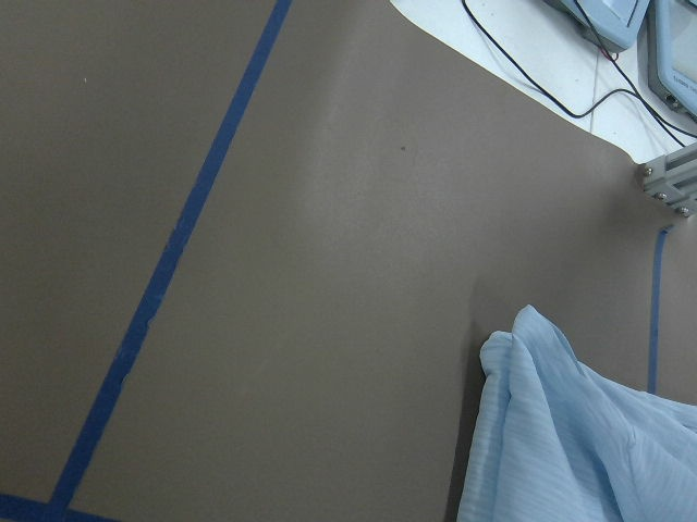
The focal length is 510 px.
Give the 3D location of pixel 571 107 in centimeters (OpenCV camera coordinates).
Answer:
(28.3, -20.0, 64.5)

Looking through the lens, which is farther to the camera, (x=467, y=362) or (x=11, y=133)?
(x=467, y=362)

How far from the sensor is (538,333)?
37.3 centimetres

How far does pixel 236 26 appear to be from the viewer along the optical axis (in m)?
0.346

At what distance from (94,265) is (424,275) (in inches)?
8.23

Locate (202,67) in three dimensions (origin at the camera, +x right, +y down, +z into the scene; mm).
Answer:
(-95, -127, 327)

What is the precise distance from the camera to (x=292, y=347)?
30.5 cm

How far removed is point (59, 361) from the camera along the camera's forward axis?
0.830 ft

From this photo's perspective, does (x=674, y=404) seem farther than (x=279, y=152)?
Yes

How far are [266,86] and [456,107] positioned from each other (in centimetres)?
16.1

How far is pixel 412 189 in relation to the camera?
37.4 cm

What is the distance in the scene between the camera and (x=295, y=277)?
0.318 meters

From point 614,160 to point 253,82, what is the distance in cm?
34.7

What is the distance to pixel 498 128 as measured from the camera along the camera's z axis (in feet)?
1.405

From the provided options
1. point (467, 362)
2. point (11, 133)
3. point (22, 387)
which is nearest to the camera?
point (22, 387)

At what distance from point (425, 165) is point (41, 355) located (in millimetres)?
276

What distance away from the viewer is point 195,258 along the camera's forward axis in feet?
0.966

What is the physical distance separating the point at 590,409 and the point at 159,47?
38.3 centimetres

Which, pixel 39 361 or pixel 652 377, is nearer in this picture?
pixel 39 361

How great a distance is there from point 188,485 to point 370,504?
0.107 metres

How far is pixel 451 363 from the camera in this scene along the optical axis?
35.0cm

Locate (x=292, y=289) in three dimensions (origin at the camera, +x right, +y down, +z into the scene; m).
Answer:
(-0.035, 0.016, 0.315)

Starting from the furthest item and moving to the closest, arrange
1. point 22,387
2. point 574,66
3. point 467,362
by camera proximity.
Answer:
point 574,66, point 467,362, point 22,387
